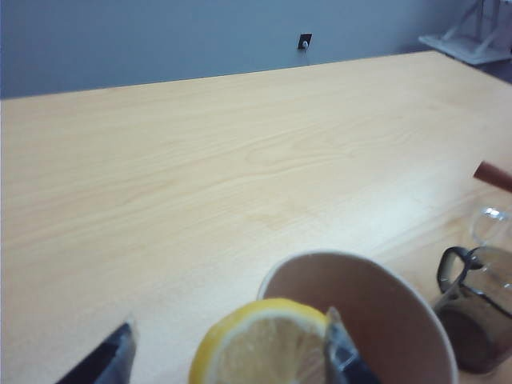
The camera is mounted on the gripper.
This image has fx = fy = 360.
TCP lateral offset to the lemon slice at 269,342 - Right: 1.1 cm
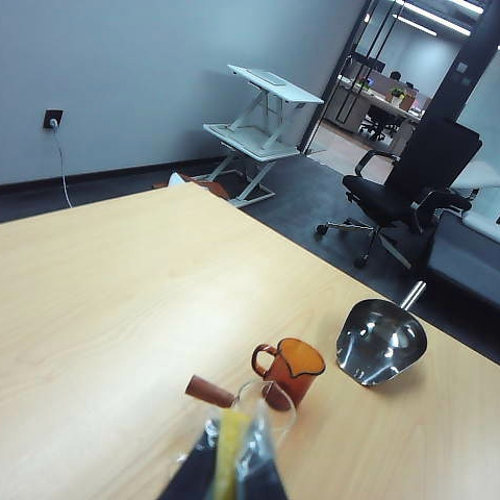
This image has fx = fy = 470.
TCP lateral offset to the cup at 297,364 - Right: 2.8 cm
